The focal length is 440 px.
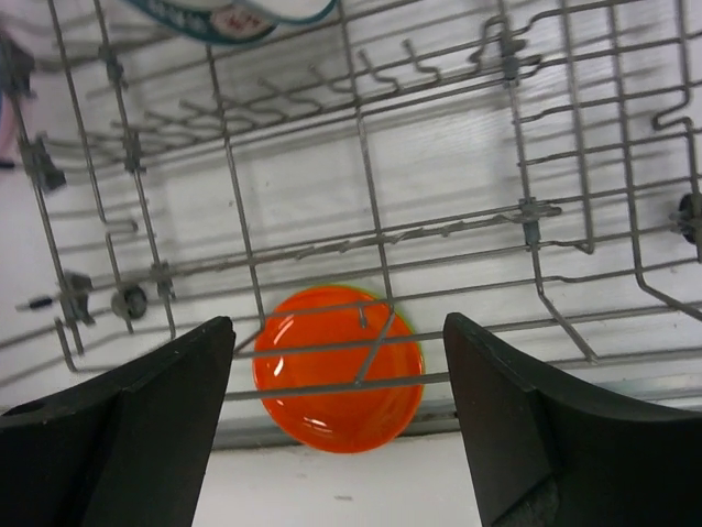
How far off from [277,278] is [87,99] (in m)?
0.247

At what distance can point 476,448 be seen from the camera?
110 mm

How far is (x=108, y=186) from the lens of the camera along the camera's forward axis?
1.358 feet

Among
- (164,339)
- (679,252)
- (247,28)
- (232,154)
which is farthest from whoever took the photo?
(164,339)

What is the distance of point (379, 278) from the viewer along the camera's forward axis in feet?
1.215

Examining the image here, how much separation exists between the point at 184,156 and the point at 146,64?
0.087 m

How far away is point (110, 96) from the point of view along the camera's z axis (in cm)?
39.8

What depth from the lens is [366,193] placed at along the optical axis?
361 mm

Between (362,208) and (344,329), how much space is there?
0.104m

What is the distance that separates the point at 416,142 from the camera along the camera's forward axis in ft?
1.135

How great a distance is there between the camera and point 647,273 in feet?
1.068

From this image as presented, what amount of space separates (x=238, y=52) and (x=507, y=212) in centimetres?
25.8

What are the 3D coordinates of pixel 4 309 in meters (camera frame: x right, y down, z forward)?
(-0.372, 0.050, 0.464)

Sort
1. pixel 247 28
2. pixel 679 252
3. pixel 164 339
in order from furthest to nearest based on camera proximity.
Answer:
1. pixel 164 339
2. pixel 679 252
3. pixel 247 28

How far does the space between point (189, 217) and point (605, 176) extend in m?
0.347

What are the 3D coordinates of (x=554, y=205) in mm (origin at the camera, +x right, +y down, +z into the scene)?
(156, -45, 332)

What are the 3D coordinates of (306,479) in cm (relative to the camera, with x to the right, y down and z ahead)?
(-4.3, 20.7, 41.4)

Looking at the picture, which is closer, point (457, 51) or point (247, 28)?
point (247, 28)

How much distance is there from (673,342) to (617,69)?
209 millimetres

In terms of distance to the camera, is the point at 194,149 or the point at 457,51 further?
the point at 194,149

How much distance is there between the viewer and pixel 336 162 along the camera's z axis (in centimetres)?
36.3

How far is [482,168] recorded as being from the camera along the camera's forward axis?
1.110 ft
